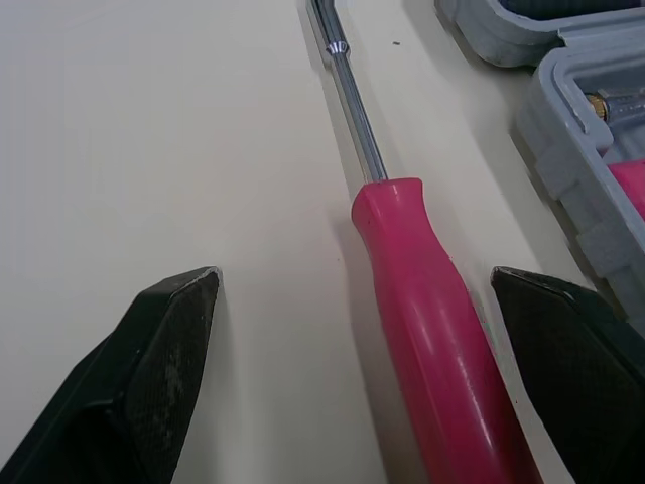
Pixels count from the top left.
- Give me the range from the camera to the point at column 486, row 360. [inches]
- 3.2 in
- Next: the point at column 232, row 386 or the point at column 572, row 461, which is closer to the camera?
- The point at column 572, row 461
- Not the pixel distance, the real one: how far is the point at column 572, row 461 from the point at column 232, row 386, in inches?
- 2.8 in
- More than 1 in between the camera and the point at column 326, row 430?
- Yes
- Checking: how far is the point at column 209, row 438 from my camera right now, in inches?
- 3.4 in
